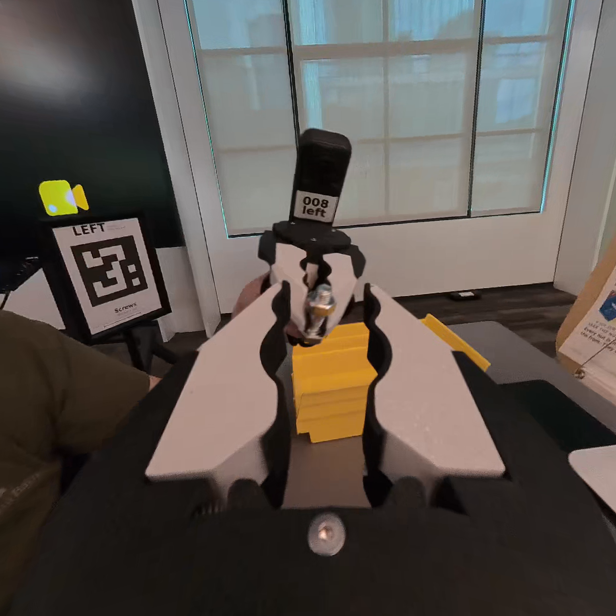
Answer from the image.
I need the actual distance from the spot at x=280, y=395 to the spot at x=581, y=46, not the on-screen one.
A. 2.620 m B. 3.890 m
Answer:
B. 3.890 m
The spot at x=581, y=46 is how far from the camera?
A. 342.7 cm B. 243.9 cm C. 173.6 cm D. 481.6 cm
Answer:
B. 243.9 cm
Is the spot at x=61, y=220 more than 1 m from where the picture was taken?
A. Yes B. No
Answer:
B. No
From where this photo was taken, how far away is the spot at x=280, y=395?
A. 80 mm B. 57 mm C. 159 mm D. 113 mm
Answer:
A. 80 mm
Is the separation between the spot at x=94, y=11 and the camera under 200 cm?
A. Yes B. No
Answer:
A. Yes
